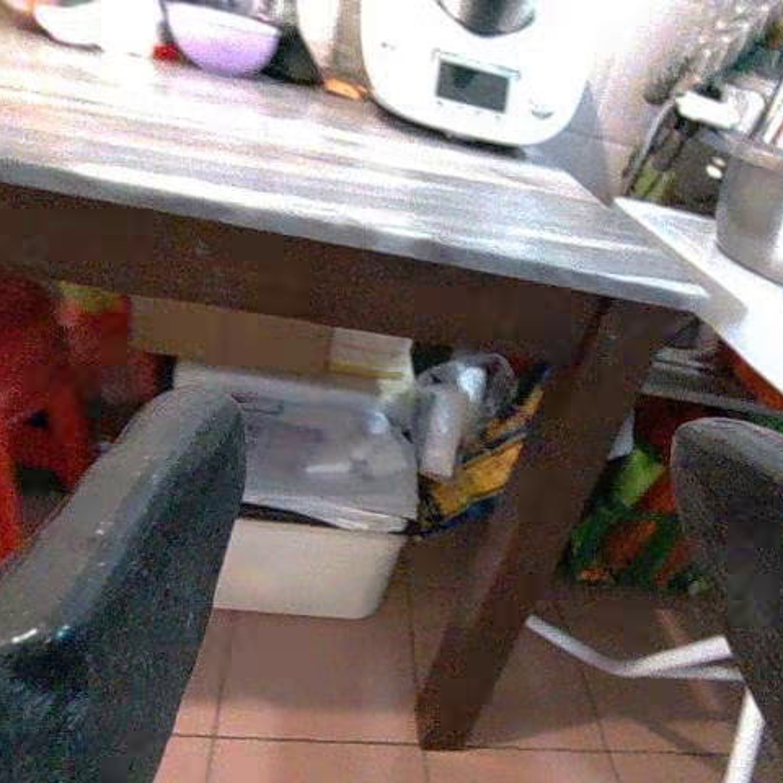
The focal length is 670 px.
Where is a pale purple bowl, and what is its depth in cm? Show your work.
Location: (230, 44)
Opposite edges: (170, 29), (273, 55)
Size in pixels = √((273 - 170)² + (55 - 29)²) = 106 px
Actual size ≈ 12.4 cm
Distance = focal length · actual size / size in pixels = 670 · 12.4 / 106 = 78.4 cm
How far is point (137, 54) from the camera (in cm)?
81.6
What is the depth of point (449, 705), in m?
0.835
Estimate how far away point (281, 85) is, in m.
0.863
